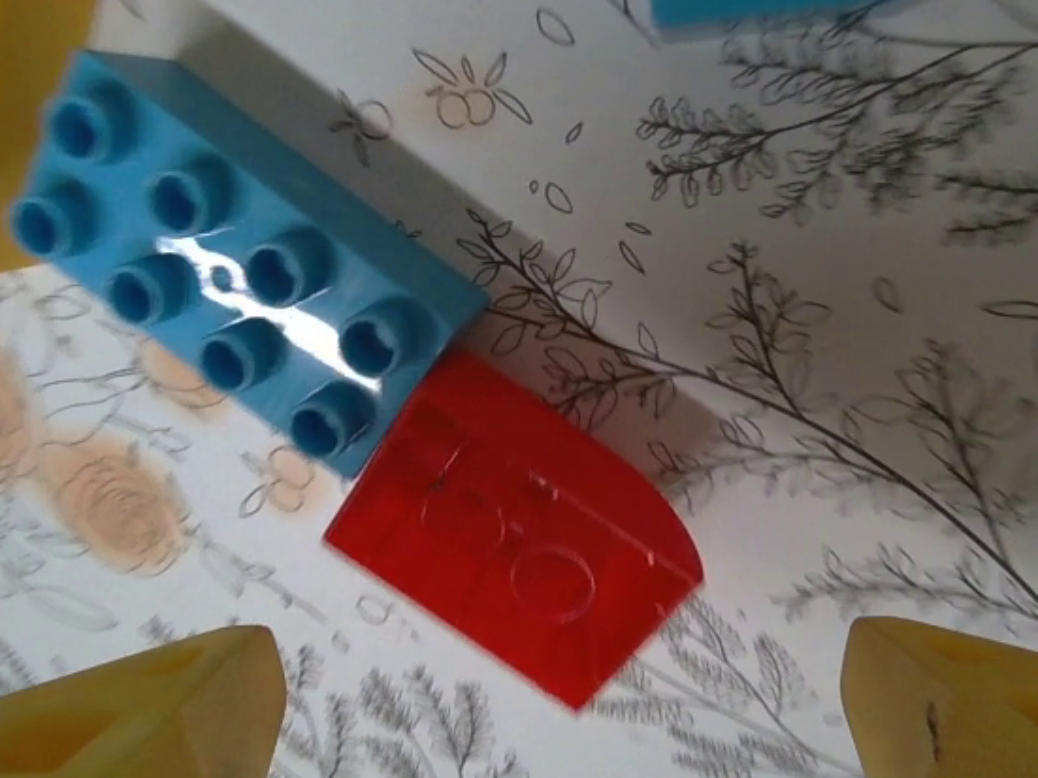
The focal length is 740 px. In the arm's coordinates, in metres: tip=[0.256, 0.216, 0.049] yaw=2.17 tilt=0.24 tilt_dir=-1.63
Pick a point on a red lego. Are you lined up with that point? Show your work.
Red lego: pixel (500, 517)
Where the gripper would land: (579, 597)
Offset right in the picture ≈ -0.012 m
Offset up in the picture ≈ 0.012 m
Picture right, in the arm's axes = (cos(yaw), sin(yaw)) = (cos(2.17), sin(2.17)) = (-0.564, 0.826)
Picture up, in the arm's axes = (-sin(yaw), cos(yaw)) = (-0.826, -0.564)
Move = offset right · picture right + offset up · picture up = -0.012 · (-0.564, 0.826) + 0.012 · (-0.826, -0.564) = (-0.003, -0.017) m
Target = tip + move = (0.256, 0.216) + (-0.003, -0.017) = (0.253, 0.199) m
Distance to move = √((-0.003)² + (-0.017)²) = 0.017 m
Lined up (within 0.02 m)? 0.017 < 0.02, so yes
